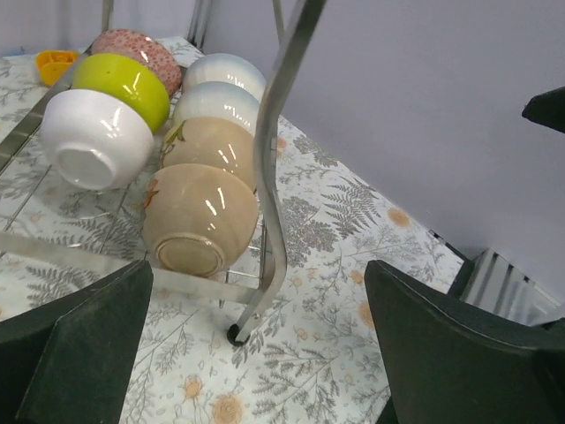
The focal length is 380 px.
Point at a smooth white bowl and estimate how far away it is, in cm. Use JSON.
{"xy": [96, 134], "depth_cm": 34.7}
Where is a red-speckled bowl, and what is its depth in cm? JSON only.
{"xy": [127, 43], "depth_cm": 44.1}
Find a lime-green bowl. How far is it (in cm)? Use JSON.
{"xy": [111, 74], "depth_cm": 39.8}
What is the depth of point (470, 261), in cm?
64.5
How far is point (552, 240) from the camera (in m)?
0.60
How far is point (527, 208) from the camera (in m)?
0.60
